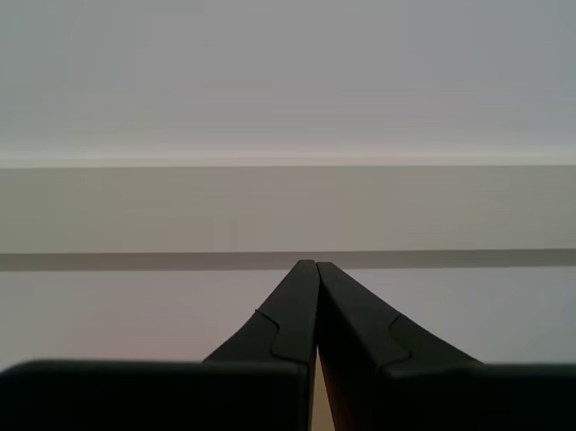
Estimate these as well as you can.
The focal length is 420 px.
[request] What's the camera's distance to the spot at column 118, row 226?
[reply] Depth: 46.9 centimeters.
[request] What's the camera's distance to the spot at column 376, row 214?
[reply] Depth: 47.5 centimeters.
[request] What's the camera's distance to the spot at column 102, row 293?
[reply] Depth: 51.4 centimeters.
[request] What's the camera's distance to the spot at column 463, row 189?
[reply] Depth: 46.5 centimeters.
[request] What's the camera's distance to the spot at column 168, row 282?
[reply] Depth: 51.0 centimeters.
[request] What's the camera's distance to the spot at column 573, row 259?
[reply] Depth: 50.6 centimeters.
